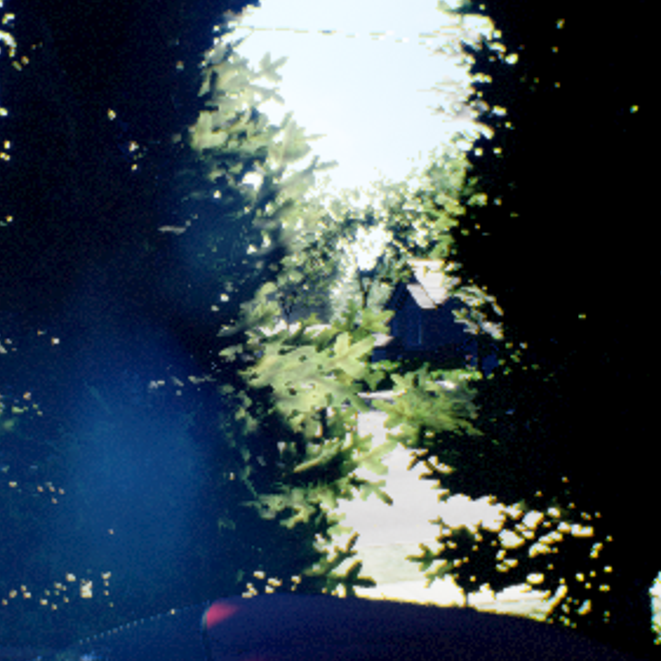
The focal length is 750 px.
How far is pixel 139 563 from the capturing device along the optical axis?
6.76 meters

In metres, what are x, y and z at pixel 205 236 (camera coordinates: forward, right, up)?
(7.37, -1.27, 0.94)

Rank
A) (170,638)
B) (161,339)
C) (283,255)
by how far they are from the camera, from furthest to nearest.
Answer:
(283,255) → (161,339) → (170,638)

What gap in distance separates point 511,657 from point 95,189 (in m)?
4.82

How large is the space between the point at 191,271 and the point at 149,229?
20.9 inches

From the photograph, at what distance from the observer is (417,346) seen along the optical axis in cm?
6928

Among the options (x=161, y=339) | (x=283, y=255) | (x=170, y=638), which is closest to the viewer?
(x=170, y=638)

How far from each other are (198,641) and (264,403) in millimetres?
4429

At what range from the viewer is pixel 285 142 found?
6.29 m

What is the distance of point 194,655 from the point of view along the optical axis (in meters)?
2.17

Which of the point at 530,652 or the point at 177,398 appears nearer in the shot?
the point at 530,652

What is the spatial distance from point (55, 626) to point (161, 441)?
1885mm

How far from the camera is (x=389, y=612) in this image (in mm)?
2662

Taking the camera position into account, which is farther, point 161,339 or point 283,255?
point 283,255

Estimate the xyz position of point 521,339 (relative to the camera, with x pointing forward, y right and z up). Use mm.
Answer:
(9047, 2048, -107)

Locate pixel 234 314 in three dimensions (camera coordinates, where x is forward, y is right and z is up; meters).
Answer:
(6.73, -0.90, 0.15)

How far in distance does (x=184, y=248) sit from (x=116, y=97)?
72.6 inches

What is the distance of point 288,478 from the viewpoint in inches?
277

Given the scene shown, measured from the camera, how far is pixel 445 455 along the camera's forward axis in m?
9.59

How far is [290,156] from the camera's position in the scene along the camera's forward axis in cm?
638

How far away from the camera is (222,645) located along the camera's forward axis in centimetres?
220

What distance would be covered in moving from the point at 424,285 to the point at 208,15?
63.4m
